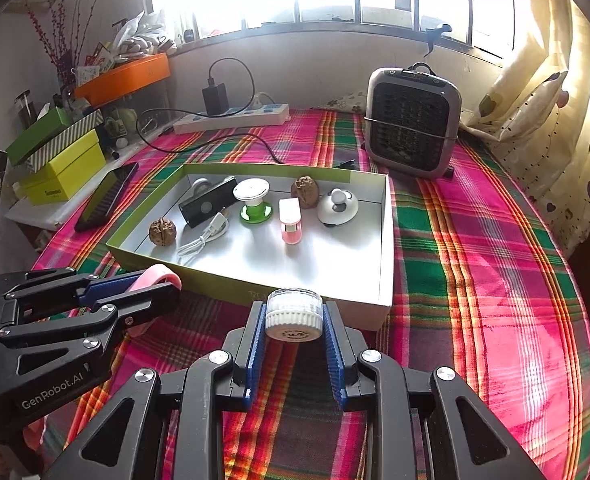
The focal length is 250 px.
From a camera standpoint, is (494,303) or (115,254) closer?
(494,303)

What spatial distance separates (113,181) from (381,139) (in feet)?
1.365

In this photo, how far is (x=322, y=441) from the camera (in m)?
0.107

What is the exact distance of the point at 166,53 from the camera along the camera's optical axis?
0.465m

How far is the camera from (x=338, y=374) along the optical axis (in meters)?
0.072

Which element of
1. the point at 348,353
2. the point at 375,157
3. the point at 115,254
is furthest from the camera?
the point at 375,157

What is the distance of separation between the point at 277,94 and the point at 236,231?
47.2 cm

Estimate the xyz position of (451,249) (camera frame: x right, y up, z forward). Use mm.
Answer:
(147, -8, 201)

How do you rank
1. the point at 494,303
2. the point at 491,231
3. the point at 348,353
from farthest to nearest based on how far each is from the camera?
the point at 491,231, the point at 494,303, the point at 348,353

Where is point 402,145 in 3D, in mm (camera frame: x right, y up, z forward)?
(130, 116, 267)

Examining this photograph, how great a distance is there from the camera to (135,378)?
0.059 meters

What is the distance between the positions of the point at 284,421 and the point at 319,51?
640 mm

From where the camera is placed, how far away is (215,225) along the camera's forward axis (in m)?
0.222

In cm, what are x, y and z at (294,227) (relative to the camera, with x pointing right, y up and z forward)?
(0.0, 1.1, 20.6)

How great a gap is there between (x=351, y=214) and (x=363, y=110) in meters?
0.375

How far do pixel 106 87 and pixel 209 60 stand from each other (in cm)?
27.7

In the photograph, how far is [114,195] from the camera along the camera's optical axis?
0.297 m

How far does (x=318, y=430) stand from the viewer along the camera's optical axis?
0.113m

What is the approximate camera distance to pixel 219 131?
452 millimetres

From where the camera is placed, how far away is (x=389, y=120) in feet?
0.849

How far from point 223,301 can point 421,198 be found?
234 millimetres

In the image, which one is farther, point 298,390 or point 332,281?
point 332,281

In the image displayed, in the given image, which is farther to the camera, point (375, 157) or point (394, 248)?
point (375, 157)
